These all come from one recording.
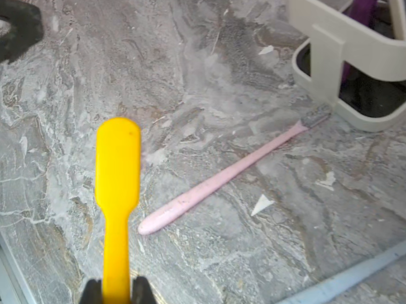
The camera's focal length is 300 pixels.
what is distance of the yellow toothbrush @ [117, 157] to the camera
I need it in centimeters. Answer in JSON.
{"value_cm": 9.0}

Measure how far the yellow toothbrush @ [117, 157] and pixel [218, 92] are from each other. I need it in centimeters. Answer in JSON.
{"value_cm": 23.1}

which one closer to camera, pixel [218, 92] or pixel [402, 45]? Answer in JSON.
{"value": "pixel [402, 45]"}

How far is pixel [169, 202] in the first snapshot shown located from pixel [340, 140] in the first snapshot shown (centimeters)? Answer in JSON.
{"value_cm": 14.5}

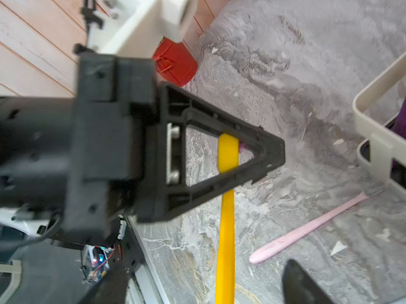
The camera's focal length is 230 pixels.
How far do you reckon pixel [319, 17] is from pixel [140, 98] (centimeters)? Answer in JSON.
{"value_cm": 47.7}

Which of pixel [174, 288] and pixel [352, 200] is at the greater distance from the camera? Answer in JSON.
{"value": "pixel [174, 288]"}

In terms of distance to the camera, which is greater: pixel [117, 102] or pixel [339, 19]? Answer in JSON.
{"value": "pixel [339, 19]"}

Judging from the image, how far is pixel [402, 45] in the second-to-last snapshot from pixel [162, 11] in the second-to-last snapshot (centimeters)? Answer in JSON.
{"value_cm": 26.2}

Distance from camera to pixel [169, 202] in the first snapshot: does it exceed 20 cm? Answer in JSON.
{"value": true}

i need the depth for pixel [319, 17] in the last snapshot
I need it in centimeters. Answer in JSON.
{"value_cm": 43.0}

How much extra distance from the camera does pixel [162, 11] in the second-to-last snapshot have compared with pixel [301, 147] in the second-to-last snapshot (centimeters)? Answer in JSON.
{"value_cm": 8.0}

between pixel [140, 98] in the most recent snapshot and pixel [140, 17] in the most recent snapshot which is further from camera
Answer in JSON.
{"value": "pixel [140, 17] in the most recent snapshot"}

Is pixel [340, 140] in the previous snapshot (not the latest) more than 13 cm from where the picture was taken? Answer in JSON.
{"value": true}

